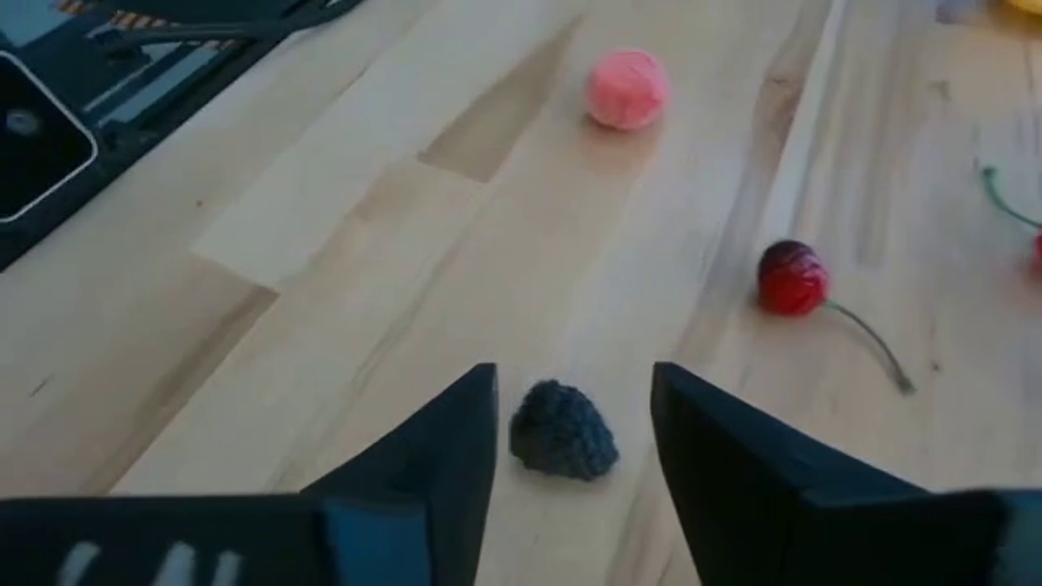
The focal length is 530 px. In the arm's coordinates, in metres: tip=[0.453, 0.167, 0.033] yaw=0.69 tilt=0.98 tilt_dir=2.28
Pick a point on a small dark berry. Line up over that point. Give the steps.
Small dark berry: at (562, 432)
Going straight down, the gripper lands at: (577, 420)
Error right in the picture ≈ -0.003 m
Error up in the picture ≈ -0.002 m
Picture right, in the arm's axes = (cos(yaw), sin(yaw)) = (cos(0.69), sin(0.69)) = (0.771, 0.637)
Picture up, in the arm's axes = (-sin(yaw), cos(yaw)) = (-0.637, 0.771)
Move = error right * picture right + error up * picture up = -0.003 * (0.771, 0.637) + (-0.002) * (-0.637, 0.771) = (-0.001, -0.003) m
Goal = tip + move = (0.453, 0.167) + (-0.001, -0.003) = (0.452, 0.164) m
Distance to move = sqrt((-0.001)^2 + (-0.003)^2) = 0.003 m
Lined up to begin with (within 0.02 m)? 0.003 < 0.02, so yes
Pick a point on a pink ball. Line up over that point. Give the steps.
Pink ball: at (627, 87)
Going straight down, the gripper lands at: (577, 420)
Error right in the picture ≈ 0.023 m
Error up in the picture ≈ 0.119 m
Picture right, in the arm's axes = (cos(yaw), sin(yaw)) = (cos(0.69), sin(0.69)) = (0.771, 0.637)
Picture up, in the arm's axes = (-sin(yaw), cos(yaw)) = (-0.637, 0.771)
Move = error right * picture right + error up * picture up = 0.023 * (0.771, 0.637) + 0.119 * (-0.637, 0.771) = (-0.058, 0.106) m
Goal = tip + move = (0.453, 0.167) + (-0.058, 0.106) = (0.395, 0.273) m
Distance to move = sqrt((-0.058)^2 + 0.106^2) = 0.121 m
Lined up to begin with (within 0.02 m)? 0.121 >= 0.02, so no
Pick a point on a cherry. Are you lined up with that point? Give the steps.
Cherry: at (790, 279)
Going straight down, the gripper lands at: (577, 420)
Error right in the picture ≈ 0.063 m
Error up in the picture ≈ 0.042 m
Picture right, in the arm's axes = (cos(yaw), sin(yaw)) = (cos(0.69), sin(0.69)) = (0.771, 0.637)
Picture up, in the arm's axes = (-sin(yaw), cos(yaw)) = (-0.637, 0.771)
Move = error right * picture right + error up * picture up = 0.063 * (0.771, 0.637) + 0.042 * (-0.637, 0.771) = (0.022, 0.073) m
Goal = tip + move = (0.453, 0.167) + (0.022, 0.073) = (0.475, 0.240) m
Distance to move = sqrt(0.022^2 + 0.073^2) = 0.076 m
Lined up (within 0.02 m)? 0.076 >= 0.02, so no
